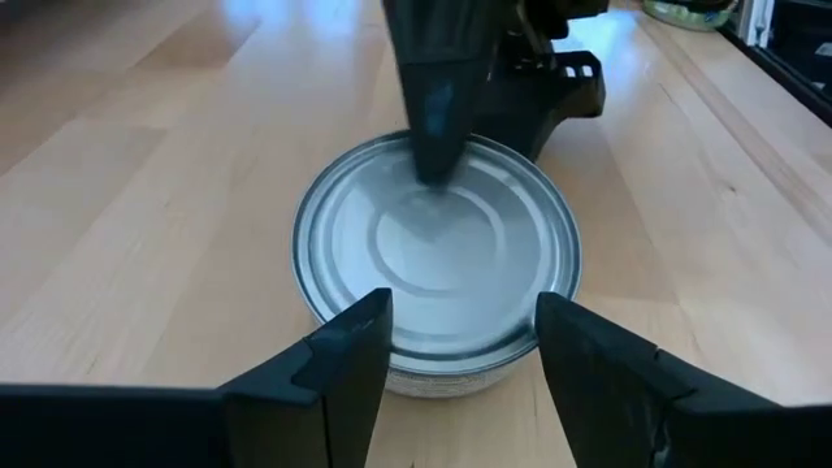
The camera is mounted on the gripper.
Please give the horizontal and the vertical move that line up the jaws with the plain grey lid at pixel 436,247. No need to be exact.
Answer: Left by 5 mm and up by 11 mm
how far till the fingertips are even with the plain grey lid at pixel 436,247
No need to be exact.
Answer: 18 mm
